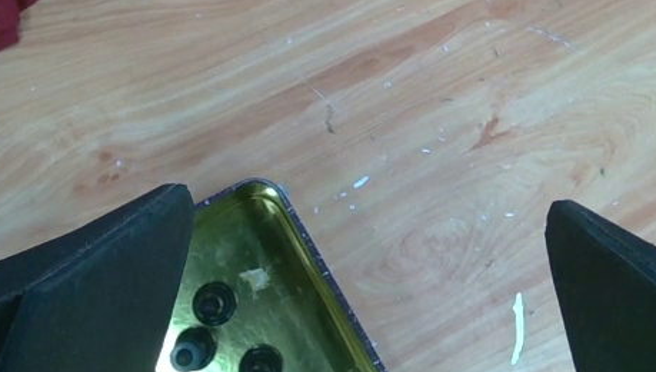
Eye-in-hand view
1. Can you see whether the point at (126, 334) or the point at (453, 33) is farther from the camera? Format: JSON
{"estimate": "point at (453, 33)"}
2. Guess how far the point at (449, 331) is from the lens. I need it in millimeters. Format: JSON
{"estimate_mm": 306}
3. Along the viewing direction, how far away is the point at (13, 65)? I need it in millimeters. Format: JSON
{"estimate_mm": 309}
